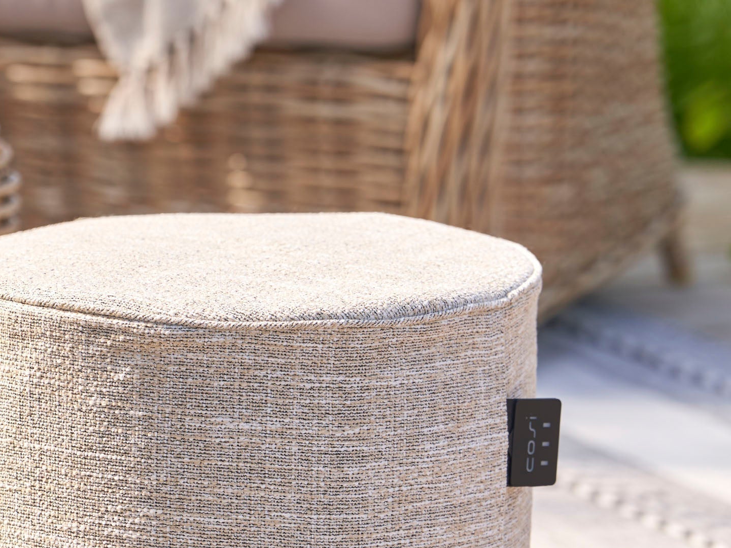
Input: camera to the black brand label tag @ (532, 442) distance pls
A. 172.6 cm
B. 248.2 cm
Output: A.
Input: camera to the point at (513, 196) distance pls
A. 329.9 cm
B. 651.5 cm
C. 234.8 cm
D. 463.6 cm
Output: A.
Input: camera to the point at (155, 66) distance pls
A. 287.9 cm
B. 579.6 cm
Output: A.
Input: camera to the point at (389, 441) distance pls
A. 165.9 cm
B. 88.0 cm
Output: A.
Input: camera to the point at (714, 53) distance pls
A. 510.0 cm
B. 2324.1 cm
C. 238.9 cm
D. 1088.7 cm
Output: A.
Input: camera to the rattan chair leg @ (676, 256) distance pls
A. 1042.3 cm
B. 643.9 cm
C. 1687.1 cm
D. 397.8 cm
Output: D.
